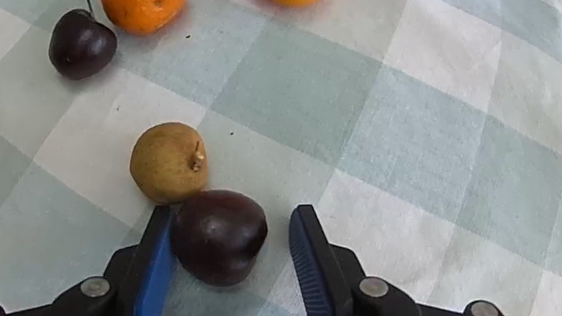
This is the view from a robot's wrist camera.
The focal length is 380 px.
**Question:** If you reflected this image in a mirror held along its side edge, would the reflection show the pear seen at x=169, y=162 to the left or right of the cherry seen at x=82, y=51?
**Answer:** left

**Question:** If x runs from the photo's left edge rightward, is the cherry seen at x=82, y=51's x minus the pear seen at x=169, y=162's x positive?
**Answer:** no

